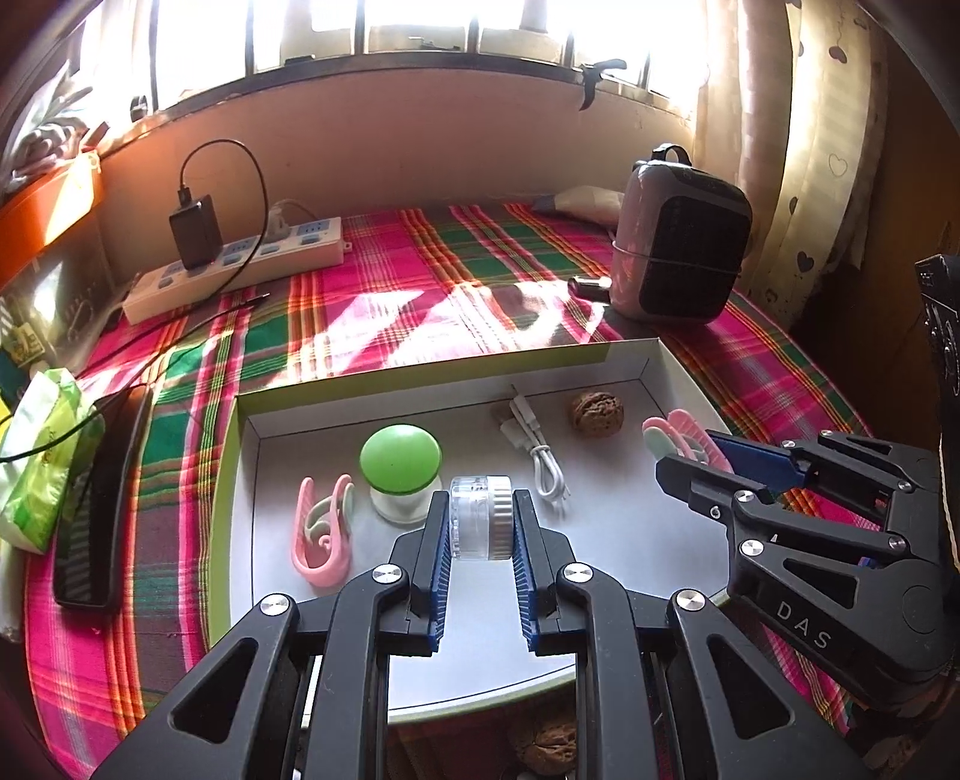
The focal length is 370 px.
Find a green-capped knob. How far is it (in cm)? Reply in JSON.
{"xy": [399, 465], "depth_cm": 14.2}
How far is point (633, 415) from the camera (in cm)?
20.7
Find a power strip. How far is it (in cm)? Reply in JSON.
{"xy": [272, 262], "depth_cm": 28.1}
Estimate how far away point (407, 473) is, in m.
0.140
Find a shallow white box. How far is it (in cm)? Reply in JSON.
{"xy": [654, 366], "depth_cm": 21.0}
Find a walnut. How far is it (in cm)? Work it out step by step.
Pixel: (597, 411)
Endpoints: (597, 392), (597, 438)
Size in the image = 438 − 392 = 46 px
Physical size ≈ 2.4 cm
Distance from the camera = focal length × physical size ÷ size in the image = 370 × 2.4 ÷ 46 = 19.3 cm
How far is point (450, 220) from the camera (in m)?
0.399
